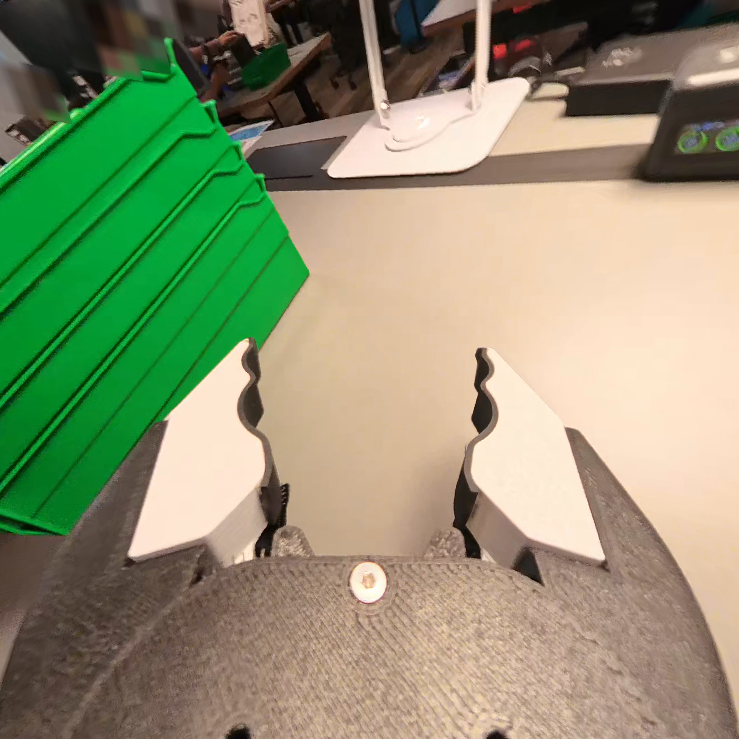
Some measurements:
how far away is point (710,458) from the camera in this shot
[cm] 14.4 cm
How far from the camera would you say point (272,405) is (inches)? 10.4 in
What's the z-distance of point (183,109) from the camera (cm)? 20.3 cm
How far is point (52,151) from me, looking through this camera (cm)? 16.1 cm
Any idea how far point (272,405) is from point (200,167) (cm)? 18.3 cm
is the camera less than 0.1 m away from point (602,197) no
